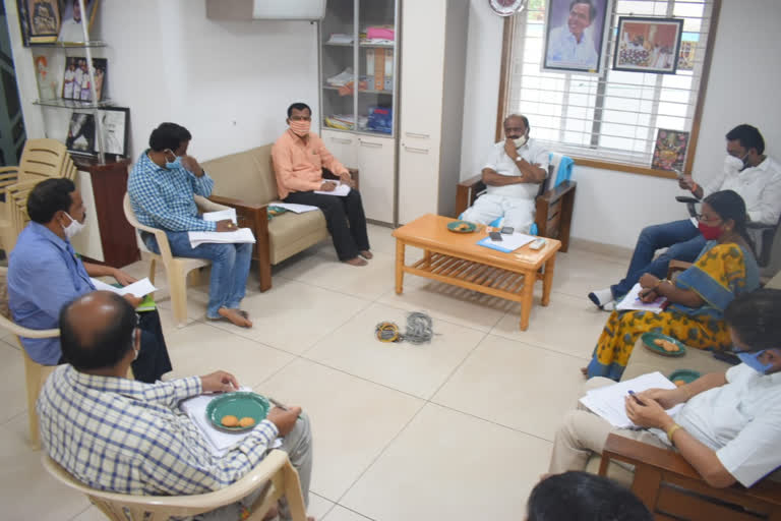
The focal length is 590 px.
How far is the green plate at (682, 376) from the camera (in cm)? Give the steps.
Edge pixels: (670, 380), (699, 372)
Actual size ≈ 11.9 cm
Size in pixels = √((699 − 670)² + (380 − 372)²) = 30 px
Distance = focal length × actual size / size in pixels = 590 × 11.9 / 30 = 234.0 cm
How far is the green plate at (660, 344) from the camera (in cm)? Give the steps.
Edge pixels: (641, 338), (685, 352)
Actual size ≈ 20.8 cm
Size in pixels = √((685 − 641)² + (352 − 338)²) = 46 px
Distance = focal length × actual size / size in pixels = 590 × 20.8 / 46 = 266.8 cm
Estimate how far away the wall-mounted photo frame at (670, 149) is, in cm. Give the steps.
Edge pixels: (673, 129), (666, 170)
Actual size ≈ 31.7 cm
Size in pixels = √((673 − 666)² + (170 − 129)²) = 42 px
Distance = focal length × actual size / size in pixels = 590 × 31.7 / 42 = 445.3 cm
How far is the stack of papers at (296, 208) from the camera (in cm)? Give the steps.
Edge pixels: (268, 205), (319, 210)
Actual size ≈ 38.1 cm
Size in pixels = √((319 − 268)² + (210 − 205)²) = 51 px
Distance = focal length × actual size / size in pixels = 590 × 38.1 / 51 = 440.8 cm
